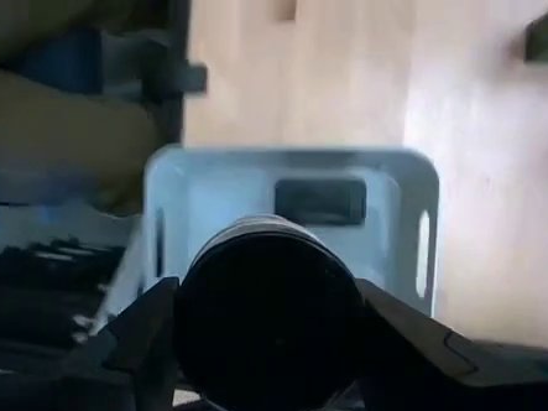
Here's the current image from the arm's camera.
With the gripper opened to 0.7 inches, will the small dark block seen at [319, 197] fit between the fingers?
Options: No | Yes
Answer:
No
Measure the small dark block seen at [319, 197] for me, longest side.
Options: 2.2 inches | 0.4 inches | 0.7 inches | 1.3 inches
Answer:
2.2 inches
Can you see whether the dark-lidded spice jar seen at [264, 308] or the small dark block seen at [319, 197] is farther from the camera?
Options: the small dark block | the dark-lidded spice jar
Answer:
the small dark block
